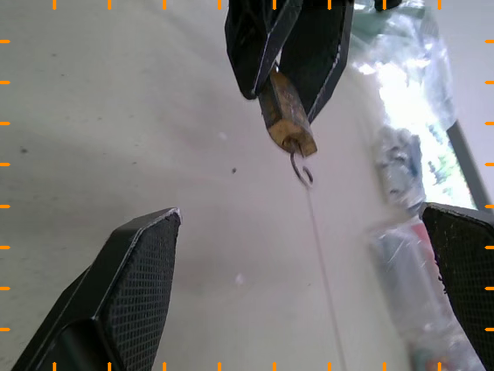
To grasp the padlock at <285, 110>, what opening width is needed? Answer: 0.013 metres
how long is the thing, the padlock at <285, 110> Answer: 0.028 metres
